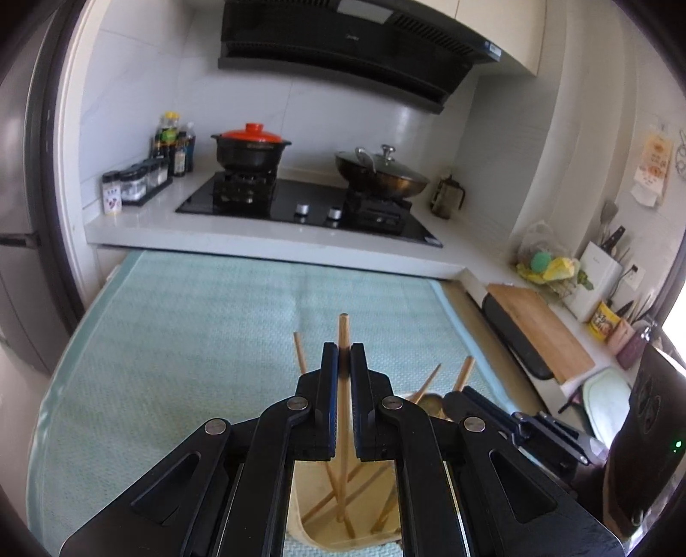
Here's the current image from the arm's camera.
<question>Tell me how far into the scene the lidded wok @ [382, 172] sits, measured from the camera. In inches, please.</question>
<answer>26.5</answer>
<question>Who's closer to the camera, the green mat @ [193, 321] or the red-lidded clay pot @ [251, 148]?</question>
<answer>green mat</answer>
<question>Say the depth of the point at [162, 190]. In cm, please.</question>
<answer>65.6</answer>
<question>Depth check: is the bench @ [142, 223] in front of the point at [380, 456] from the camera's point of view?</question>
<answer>no</answer>
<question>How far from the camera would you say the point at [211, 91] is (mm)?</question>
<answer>729</answer>
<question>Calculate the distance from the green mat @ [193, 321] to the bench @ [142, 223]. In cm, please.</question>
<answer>31.8</answer>
